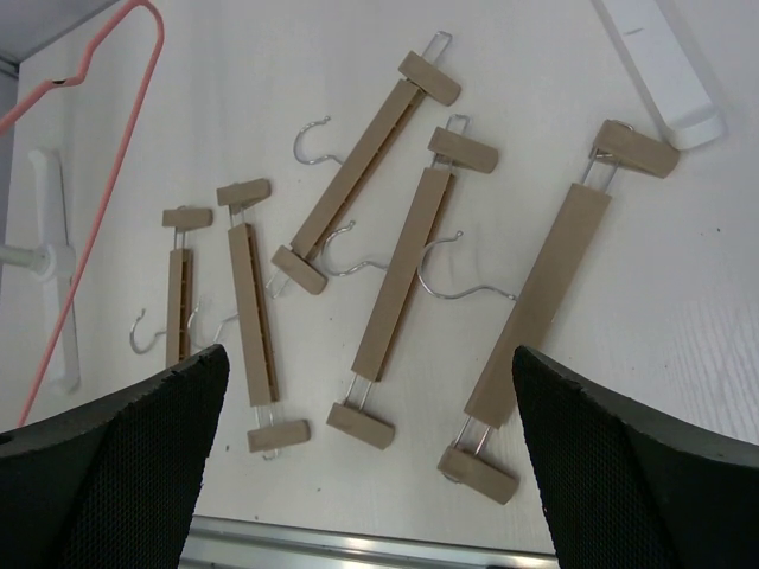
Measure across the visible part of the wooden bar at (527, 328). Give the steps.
Real size ≈ 18.6 cm
Edges: (483, 421), (594, 190)
Size in the image = sqrt((594 - 483)^2 + (421 - 190)^2) = 256 px
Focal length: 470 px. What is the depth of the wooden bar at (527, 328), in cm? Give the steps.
Distance = focal length * real size / size in the image = 470 * 18.6 / 256 = 34.1 cm
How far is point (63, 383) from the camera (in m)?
0.591
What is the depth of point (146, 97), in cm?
61.8
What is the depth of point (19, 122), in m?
0.776
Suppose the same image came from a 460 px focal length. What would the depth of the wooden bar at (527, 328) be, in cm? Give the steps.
Distance = focal length * real size / size in the image = 460 * 18.6 / 256 = 33.4 cm
